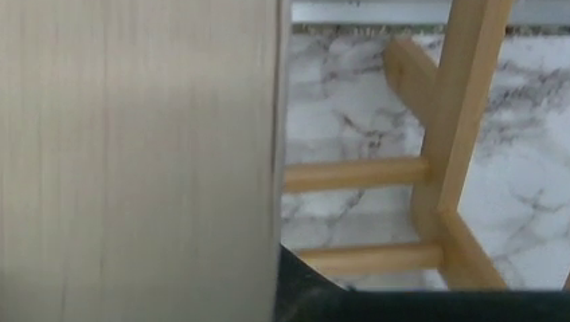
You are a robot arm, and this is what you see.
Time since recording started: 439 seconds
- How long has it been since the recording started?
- It has been 439 seconds since the recording started.
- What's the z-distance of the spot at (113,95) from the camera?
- Roughly 6.4 centimeters from the viewpoint.
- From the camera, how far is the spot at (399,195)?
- Maybe 37.1 centimeters.
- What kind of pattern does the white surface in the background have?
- It has a marble-like pattern of grey and brownish veins.
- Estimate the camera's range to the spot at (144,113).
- 6.5 centimeters.
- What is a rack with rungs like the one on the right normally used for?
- Holding or drying items
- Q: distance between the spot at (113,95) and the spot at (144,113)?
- Approximately 0.4 centimeters.
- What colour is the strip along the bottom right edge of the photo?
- Black
